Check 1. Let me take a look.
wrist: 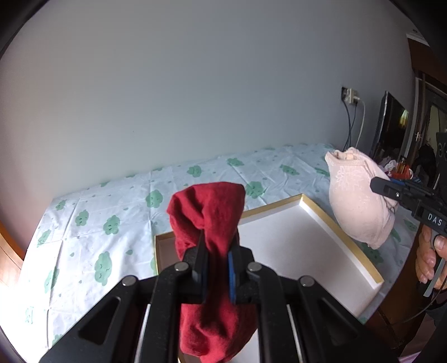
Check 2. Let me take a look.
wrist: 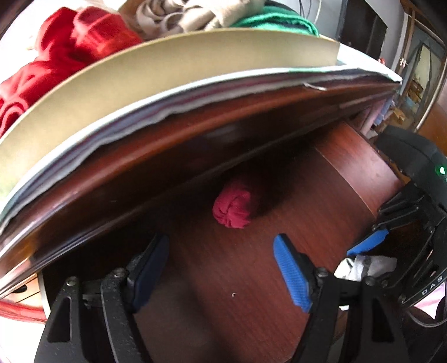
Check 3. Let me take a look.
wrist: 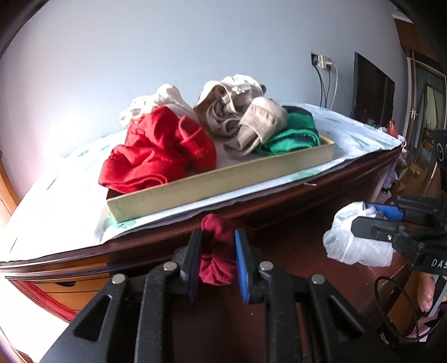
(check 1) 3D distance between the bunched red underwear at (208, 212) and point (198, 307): 5.6cm.
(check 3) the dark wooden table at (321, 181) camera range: 19.0cm.
